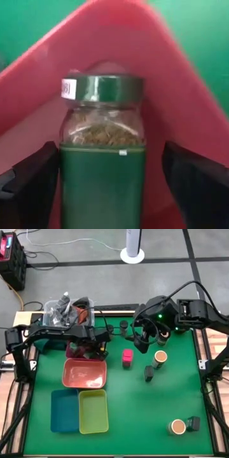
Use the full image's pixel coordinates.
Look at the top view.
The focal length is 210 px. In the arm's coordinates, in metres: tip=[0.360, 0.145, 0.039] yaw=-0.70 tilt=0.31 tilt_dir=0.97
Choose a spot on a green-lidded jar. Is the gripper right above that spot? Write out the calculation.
Green-lidded jar: pixel (102, 153)
Where the gripper would land: (109, 152)
Error right in the image ≈ -0.005 m
Error up in the image ≈ 0.005 m
Image right, in the arm's axes = (cos(yaw), sin(yaw)) = (cos(-0.70), sin(-0.70)) = (0.765, -0.644)
Image up, in the arm's axes = (-sin(yaw), cos(yaw)) = (0.644, 0.765)
Move = error right · image right + error up · image up = -0.005 · (0.765, -0.644) + 0.005 · (0.644, 0.765) = (-0.001, 0.007) m
Goal = tip + move = (0.360, 0.145) + (-0.001, 0.007) = (0.359, 0.152) m
Distance to move = √((-0.001)² + 0.007²) = 0.007 m
Lined up (within 0.02 m)? 0.007 < 0.02, so yes
